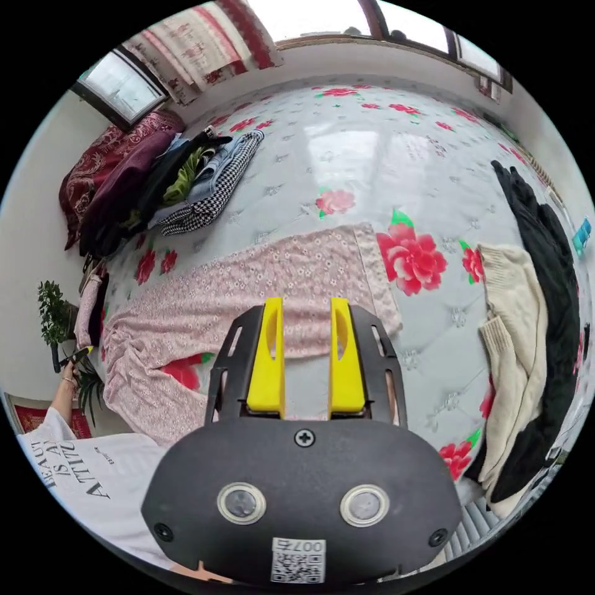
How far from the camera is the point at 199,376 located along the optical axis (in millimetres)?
297

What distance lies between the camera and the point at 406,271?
249mm

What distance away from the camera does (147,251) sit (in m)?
0.451

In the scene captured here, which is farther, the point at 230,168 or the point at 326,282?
the point at 230,168

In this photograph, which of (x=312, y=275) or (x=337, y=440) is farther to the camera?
(x=312, y=275)

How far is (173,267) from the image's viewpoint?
385 mm

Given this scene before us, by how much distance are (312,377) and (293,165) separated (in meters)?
0.470

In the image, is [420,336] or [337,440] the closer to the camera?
[337,440]

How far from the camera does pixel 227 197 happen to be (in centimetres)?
35.5

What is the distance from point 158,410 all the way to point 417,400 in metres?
0.565

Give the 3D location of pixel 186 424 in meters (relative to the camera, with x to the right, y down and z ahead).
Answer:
(-0.250, 0.267, 0.282)

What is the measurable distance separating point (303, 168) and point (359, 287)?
0.321 m

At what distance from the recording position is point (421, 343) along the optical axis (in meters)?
0.223

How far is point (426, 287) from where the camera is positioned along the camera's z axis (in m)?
0.236

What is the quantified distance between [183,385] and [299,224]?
40.8 cm

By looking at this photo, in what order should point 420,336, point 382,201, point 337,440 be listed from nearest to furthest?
point 337,440, point 420,336, point 382,201

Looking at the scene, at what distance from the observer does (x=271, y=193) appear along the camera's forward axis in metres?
0.348

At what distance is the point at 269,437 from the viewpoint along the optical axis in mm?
44

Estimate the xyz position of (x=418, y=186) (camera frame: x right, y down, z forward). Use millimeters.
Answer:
(255, -250, 270)

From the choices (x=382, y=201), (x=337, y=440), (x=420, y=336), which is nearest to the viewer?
(x=337, y=440)

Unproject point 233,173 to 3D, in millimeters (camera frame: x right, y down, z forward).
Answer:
(-161, -319, 341)

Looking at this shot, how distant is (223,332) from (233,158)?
1.401 ft

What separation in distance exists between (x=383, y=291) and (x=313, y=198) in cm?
23.1
